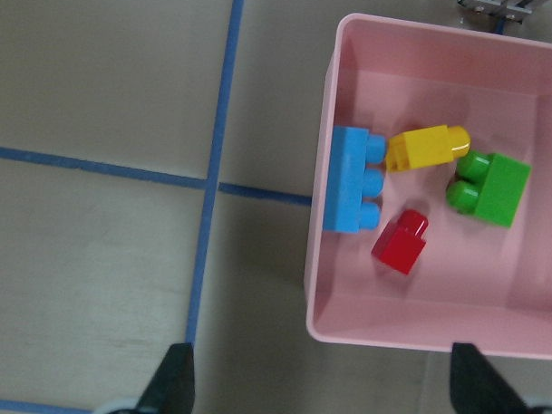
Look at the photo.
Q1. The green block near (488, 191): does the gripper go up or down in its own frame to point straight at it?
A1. up

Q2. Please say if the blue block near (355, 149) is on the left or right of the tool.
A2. right

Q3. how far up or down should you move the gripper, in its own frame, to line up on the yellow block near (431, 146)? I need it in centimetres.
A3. 7.9 centimetres up

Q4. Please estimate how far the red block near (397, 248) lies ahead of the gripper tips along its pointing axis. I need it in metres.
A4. 0.221 metres

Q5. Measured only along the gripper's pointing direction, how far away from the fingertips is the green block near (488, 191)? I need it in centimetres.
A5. 22.6 centimetres

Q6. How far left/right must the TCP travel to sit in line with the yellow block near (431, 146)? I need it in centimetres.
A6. 10.5 centimetres right

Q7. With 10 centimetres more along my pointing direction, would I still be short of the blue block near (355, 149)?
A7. yes

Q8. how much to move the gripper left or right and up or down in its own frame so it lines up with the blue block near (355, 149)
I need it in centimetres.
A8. 4.1 centimetres right, then 7.7 centimetres up

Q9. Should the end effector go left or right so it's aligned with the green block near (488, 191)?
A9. right

